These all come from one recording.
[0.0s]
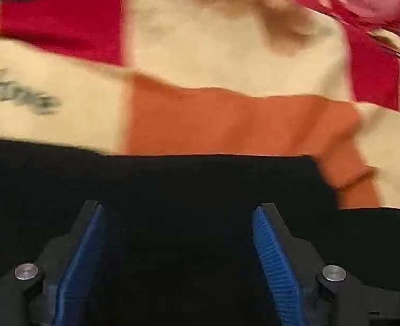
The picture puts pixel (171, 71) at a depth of 0.263 m.
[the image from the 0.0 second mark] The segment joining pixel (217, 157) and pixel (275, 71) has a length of 0.147 m.
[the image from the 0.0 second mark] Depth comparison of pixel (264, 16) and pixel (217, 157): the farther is pixel (264, 16).
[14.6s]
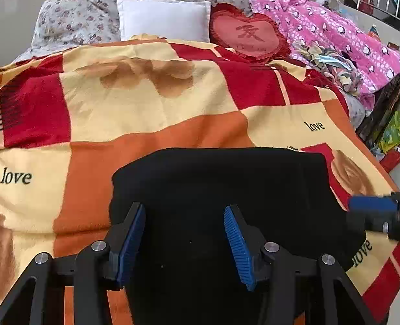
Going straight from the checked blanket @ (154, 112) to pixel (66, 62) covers 0.236 m.
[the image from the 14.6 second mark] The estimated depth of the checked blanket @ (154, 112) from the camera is 0.263 m.
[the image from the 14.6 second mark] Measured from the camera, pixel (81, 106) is 0.237 m away.
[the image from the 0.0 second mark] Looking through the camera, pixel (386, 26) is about 0.794 m away.
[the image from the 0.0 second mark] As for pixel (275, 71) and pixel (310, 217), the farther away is pixel (275, 71).
